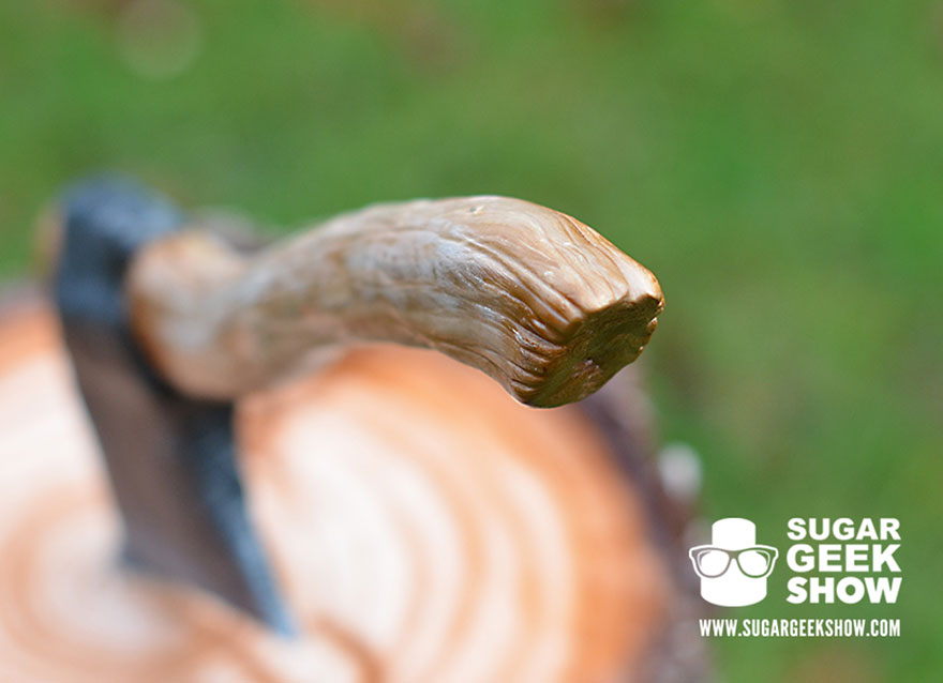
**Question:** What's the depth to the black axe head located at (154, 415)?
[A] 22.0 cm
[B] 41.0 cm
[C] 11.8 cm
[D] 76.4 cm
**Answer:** [B] 41.0 cm

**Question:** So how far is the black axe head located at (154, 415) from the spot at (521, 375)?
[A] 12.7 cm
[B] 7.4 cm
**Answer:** [A] 12.7 cm

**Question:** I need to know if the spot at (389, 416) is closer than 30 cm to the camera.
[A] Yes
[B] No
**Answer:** [B] No

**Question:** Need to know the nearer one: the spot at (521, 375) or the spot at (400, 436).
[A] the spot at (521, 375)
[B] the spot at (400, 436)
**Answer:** [A] the spot at (521, 375)

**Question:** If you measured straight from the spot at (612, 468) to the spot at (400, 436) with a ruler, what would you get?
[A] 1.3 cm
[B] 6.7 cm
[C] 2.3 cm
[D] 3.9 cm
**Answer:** [B] 6.7 cm

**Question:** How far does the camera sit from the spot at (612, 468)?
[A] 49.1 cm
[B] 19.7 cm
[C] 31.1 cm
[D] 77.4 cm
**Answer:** [A] 49.1 cm

